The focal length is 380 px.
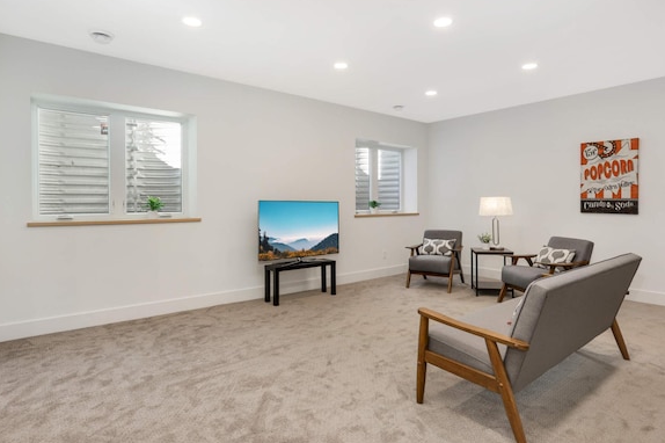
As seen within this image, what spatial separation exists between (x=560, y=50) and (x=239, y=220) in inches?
149

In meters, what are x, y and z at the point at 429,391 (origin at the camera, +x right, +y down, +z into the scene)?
(0.62, 1.08, 2.46)

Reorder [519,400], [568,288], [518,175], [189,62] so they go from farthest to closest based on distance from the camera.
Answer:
[518,175] → [189,62] → [519,400] → [568,288]

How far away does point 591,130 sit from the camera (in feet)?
16.1

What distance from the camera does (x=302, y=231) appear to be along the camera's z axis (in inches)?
190

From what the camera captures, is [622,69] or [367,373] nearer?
[367,373]

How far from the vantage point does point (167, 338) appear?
341 cm

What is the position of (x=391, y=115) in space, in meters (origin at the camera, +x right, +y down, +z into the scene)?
(0.95, -1.72, 6.15)

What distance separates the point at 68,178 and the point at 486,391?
4.07 metres

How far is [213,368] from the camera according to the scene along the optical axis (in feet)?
9.21

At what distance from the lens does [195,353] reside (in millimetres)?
3086

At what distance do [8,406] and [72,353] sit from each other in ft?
2.66

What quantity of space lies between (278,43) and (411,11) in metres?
1.21

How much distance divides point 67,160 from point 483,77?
445cm

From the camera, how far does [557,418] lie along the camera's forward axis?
7.10 ft

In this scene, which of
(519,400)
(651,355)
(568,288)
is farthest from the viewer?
(651,355)

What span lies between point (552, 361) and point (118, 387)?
8.71 feet

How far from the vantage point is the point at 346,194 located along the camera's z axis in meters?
5.64

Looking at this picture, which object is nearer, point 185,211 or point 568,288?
point 568,288

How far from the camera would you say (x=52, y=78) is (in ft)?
11.3

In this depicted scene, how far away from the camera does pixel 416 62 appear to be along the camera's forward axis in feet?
12.4

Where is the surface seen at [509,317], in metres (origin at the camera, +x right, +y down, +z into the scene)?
(1.17, 0.63, 2.53)
